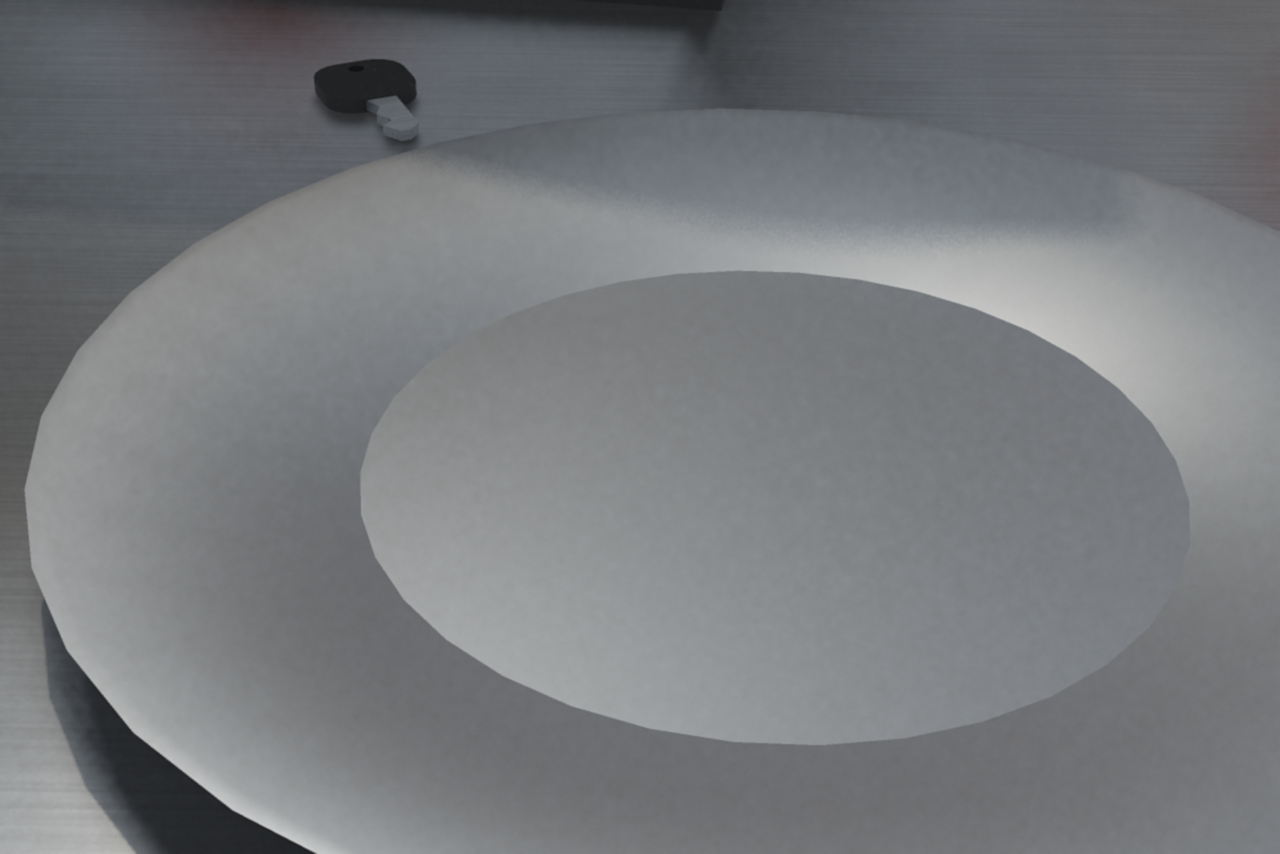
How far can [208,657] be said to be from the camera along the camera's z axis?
0.28 metres

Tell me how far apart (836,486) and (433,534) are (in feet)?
0.23

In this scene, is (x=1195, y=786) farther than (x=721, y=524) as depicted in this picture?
No

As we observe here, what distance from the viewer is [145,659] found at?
279mm

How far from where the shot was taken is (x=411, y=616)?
0.30m

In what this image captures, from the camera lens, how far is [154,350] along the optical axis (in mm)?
352

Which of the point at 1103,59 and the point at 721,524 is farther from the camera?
the point at 1103,59

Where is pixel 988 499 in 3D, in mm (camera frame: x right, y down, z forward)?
(59, 12, 334)

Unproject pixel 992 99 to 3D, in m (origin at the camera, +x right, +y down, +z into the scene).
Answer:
(0.086, -0.080, 0.484)

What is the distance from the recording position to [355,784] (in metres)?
0.26

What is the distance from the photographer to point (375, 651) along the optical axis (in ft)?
0.96

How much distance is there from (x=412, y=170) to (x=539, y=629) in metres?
0.14

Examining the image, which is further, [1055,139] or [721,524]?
[1055,139]

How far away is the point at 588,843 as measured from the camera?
0.25 m

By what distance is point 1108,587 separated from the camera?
1.030 ft

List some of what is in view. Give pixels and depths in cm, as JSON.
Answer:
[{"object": "key", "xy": [371, 93], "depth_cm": 47.5}]

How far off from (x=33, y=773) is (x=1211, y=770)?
16.4 centimetres
